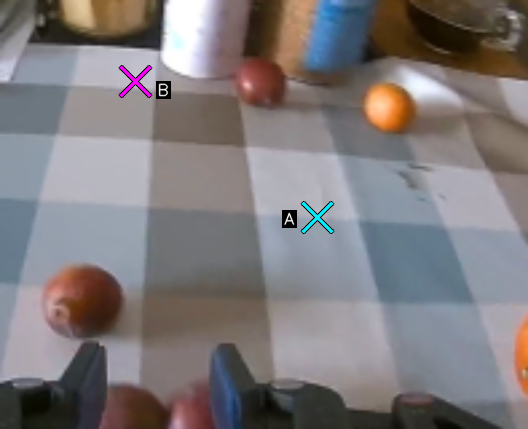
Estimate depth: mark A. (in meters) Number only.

0.362

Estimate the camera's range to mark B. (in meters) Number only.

0.437

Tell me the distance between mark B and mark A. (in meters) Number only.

0.181

